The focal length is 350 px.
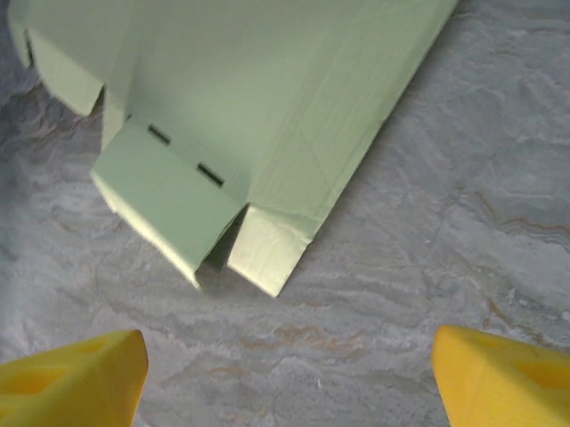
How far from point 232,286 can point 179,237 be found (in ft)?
0.152

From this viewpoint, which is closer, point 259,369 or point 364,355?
point 364,355

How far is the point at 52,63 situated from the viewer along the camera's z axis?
10.26 inches

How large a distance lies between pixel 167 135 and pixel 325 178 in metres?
0.096

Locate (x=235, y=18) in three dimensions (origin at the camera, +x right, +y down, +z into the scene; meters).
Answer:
(-0.026, -0.099, 0.174)

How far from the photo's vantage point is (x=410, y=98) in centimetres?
15.6

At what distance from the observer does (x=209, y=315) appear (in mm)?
219

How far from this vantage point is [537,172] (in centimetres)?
13.6

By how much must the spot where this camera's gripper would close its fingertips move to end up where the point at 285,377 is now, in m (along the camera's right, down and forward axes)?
(-0.001, 0.058, 0.103)

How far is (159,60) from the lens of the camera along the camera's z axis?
200 millimetres

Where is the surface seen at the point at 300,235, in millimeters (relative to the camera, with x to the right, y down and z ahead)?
(7, 11, 174)

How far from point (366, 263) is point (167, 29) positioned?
0.169 meters

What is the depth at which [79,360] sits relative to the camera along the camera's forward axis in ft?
0.240

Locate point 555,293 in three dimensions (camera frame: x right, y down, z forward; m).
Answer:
(0.107, 0.031, 0.137)

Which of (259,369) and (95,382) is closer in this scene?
(95,382)

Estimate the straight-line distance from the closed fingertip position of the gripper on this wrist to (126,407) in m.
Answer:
0.043

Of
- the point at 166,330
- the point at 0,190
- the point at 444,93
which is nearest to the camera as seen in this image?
the point at 444,93

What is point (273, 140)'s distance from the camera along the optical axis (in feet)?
0.556

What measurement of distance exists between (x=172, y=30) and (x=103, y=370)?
0.184 metres

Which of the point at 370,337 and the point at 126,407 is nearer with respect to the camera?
the point at 126,407

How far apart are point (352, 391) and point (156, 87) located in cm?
20.0

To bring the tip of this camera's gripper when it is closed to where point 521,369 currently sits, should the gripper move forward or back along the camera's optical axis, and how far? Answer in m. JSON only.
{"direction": "back", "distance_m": 0.024}

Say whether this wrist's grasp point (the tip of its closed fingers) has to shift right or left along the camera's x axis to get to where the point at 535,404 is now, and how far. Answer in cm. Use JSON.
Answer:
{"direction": "right", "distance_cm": 4.0}

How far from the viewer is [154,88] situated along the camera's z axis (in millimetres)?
202

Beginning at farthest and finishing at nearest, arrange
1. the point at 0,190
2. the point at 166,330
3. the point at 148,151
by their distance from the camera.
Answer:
the point at 0,190
the point at 166,330
the point at 148,151

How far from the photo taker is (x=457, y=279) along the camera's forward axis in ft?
0.500

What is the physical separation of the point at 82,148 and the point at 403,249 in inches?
9.57
